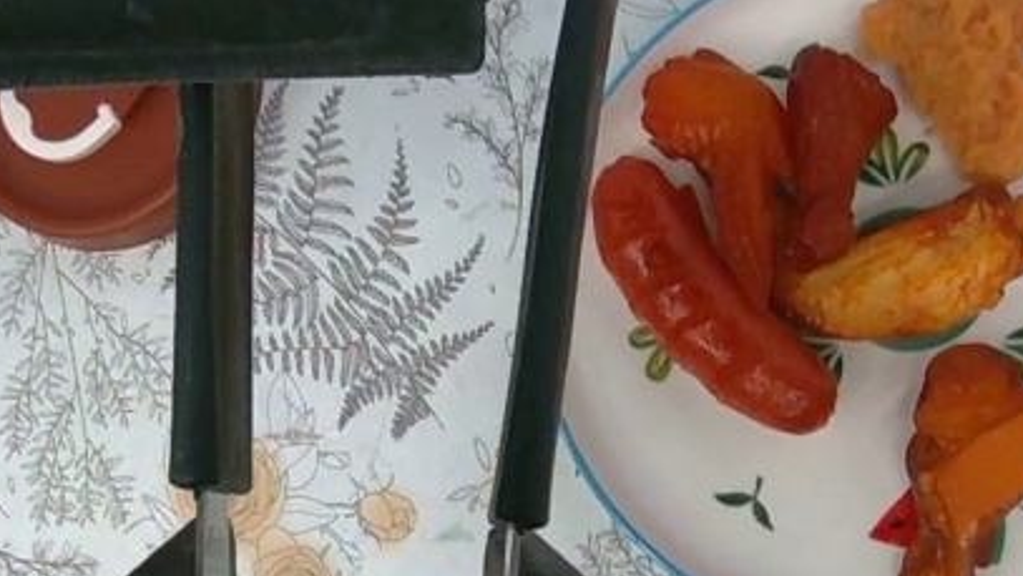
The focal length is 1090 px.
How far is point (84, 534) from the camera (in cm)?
38.6
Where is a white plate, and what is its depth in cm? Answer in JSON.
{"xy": [750, 504], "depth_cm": 32.0}
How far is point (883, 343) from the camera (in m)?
0.312
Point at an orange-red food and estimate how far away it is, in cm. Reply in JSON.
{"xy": [742, 353], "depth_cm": 29.8}
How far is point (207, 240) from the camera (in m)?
0.123
